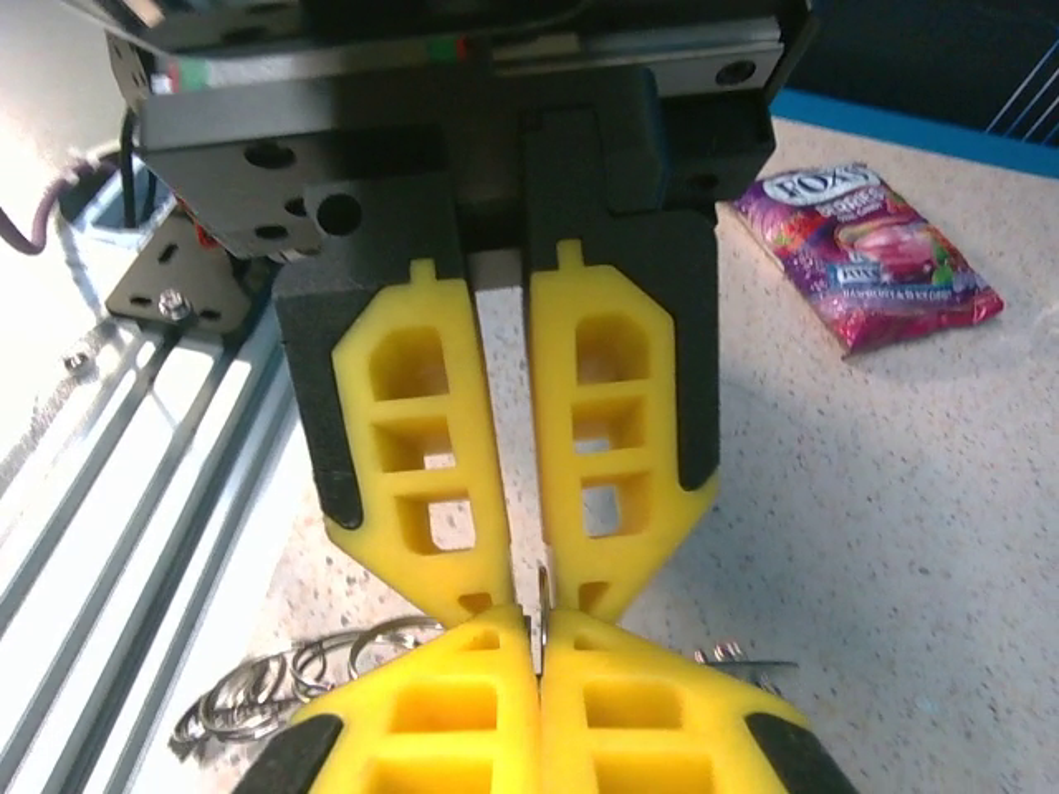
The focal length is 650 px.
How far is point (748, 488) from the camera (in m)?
0.324
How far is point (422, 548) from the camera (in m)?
0.097
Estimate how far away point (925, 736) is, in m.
0.266
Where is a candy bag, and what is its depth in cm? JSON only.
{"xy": [877, 272], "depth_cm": 39.1}
